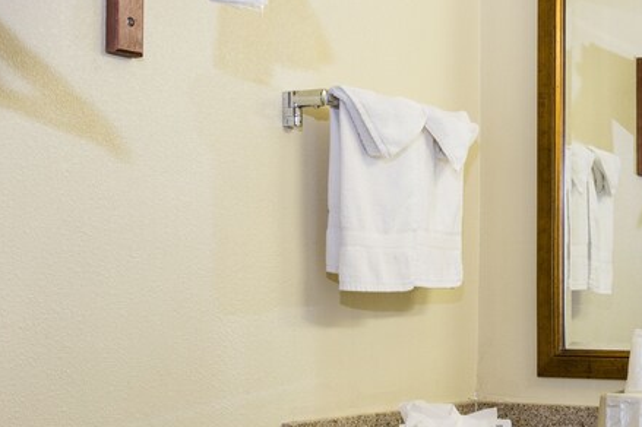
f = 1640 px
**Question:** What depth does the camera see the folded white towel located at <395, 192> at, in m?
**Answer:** 2.805 metres

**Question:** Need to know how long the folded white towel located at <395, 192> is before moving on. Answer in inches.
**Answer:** 13.0 inches

